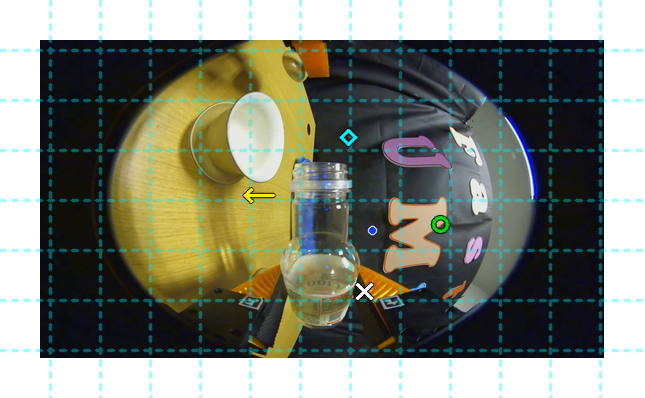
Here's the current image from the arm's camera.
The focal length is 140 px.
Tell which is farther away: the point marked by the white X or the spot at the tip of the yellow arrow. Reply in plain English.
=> Checking the point marked by the white X against the spot at the tip of the yellow arrow, the farther from the camera turns out to be the spot at the tip of the yellow arrow.
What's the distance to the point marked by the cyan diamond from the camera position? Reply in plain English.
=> The distance between the lens and the point marked by the cyan diamond is 24.8 in.
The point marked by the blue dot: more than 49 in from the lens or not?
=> no
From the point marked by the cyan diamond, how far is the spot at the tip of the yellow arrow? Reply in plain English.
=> The distance from the point marked by the cyan diamond to the spot at the tip of the yellow arrow is 24.4 in.
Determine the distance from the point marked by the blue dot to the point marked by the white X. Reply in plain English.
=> The real-world distance between the point marked by the blue dot and the point marked by the white X is approximately 19.6 in.
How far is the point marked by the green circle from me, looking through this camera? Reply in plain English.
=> The range from the camera to the point marked by the green circle is 18.9 in.
